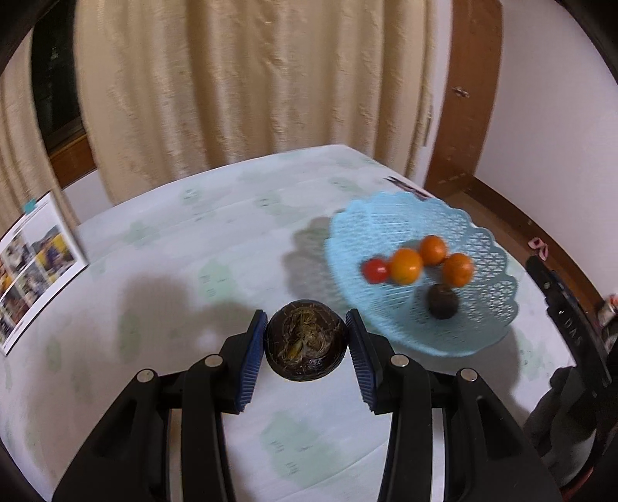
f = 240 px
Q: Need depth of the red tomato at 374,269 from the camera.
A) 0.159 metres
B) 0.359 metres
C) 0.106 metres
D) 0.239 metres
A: D
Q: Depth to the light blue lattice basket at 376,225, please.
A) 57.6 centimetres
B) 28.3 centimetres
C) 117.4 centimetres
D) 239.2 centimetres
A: B
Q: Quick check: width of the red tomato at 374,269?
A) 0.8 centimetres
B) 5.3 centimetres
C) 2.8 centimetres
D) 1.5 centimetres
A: C
